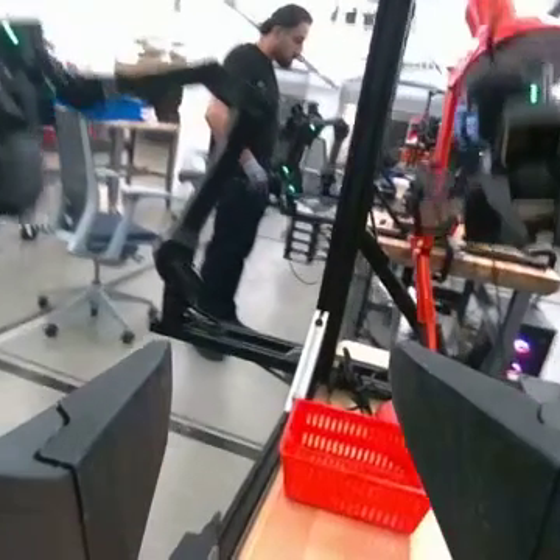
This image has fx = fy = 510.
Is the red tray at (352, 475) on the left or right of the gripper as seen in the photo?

Right

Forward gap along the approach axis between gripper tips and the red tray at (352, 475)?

Approx. 27.2 centimeters

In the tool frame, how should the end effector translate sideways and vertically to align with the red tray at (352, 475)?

Right 9.2 centimeters and down 27.7 centimeters

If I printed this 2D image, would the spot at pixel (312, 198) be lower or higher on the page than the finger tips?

Higher

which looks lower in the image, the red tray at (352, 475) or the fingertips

The red tray at (352, 475)

